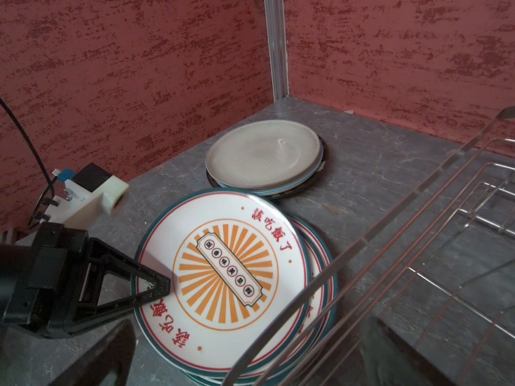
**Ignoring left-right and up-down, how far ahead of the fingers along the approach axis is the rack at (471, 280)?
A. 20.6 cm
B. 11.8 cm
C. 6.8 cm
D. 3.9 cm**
B.

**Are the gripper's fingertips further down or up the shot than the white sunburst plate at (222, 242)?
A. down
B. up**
A.

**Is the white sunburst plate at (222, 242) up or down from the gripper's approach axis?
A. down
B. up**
A.

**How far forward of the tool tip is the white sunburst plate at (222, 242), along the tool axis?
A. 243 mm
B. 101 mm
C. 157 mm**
C.

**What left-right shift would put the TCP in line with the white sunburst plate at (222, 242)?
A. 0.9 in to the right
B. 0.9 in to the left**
B.

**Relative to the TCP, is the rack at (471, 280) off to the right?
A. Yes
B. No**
A.

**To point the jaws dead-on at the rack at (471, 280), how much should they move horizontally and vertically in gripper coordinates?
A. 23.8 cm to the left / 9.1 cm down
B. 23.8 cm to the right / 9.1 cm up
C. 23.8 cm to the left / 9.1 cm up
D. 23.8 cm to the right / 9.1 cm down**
D.

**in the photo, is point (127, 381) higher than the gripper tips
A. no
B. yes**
A.

